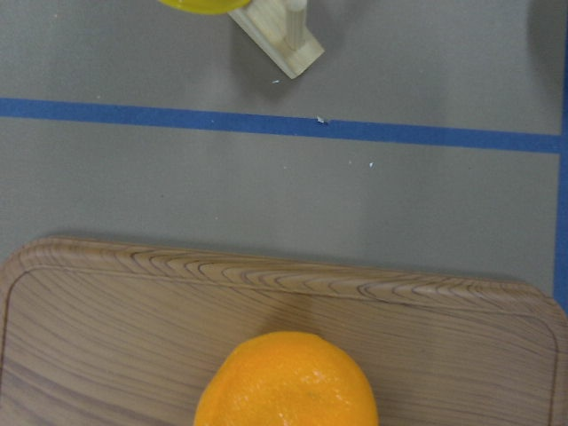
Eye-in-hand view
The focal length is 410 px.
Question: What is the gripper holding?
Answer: No gripper is visible in the photo, and nothing appears to be held.

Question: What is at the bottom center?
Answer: It is a round orange fruit that looks like an orange.

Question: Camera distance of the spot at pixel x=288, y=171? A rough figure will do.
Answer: 0.22 m

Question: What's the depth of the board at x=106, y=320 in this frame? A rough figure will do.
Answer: 0.21 m

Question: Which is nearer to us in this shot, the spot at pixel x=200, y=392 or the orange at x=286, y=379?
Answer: the orange at x=286, y=379

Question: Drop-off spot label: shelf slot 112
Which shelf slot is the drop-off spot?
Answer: The drop-off spot is shelf slot 112.

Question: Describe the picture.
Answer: An orange sits on a wood-grain tray on a grey surface marked with blue tape, with a pale wooden piece and part of a yellow object at the top.

